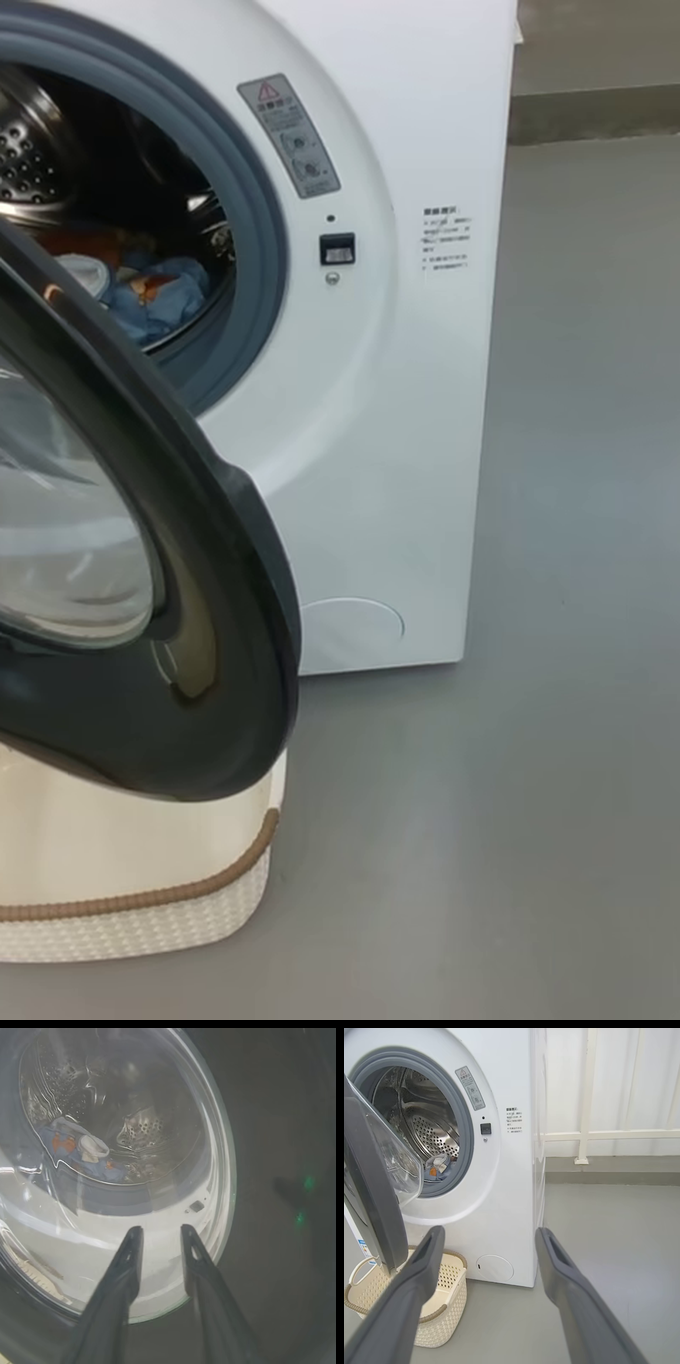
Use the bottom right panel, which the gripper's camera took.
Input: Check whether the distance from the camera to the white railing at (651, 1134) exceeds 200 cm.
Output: No
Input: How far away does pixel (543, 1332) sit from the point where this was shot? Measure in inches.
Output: About 21.3 in.
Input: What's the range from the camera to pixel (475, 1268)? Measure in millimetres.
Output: The depth is 634 mm.
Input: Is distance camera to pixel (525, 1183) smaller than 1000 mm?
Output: Yes
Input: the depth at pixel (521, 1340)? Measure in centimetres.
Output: Maybe 52.4 cm.
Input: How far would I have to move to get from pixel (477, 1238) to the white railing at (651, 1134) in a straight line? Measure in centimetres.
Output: roughly 102.3 cm
